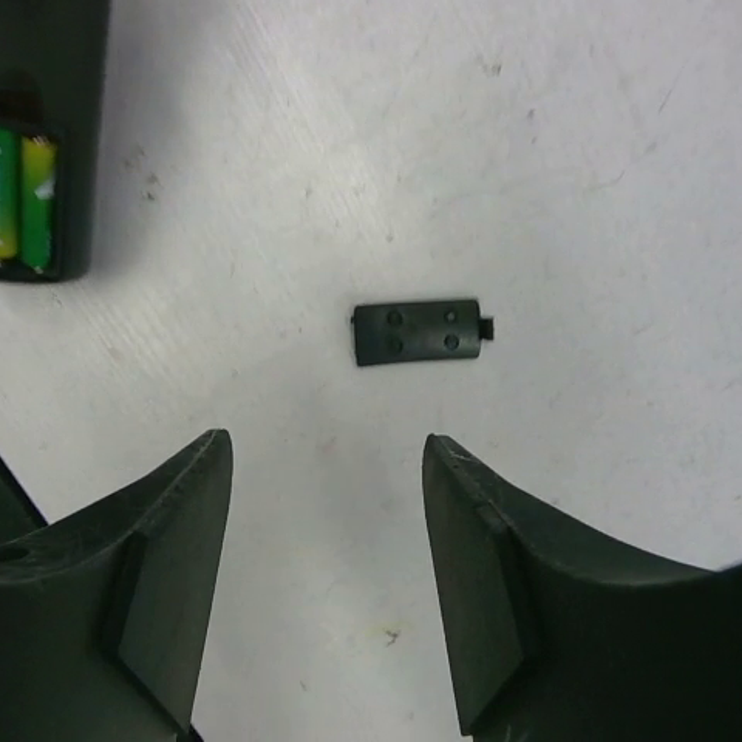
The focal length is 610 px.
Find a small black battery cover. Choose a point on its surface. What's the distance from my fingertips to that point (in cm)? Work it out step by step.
Where the fingertips would meet: pixel (325, 445), depth ≈ 14.9 cm
Small black battery cover: pixel (418, 331), depth ≈ 26.6 cm
Forward = object depth - fingertip depth = 26.6 - 14.9 = 11.7 cm
Right of the fingertips ≈ 3.8 cm
Down from the fingertips ≈ -3.5 cm
Distance = √(forward² + right² + down²) = √(11.7² + 3.8² + (-3.5)²) = 12.8 cm
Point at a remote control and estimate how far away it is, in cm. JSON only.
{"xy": [16, 79], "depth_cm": 17.8}
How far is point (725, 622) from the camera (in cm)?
4.0
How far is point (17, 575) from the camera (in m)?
0.059
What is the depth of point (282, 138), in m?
0.251
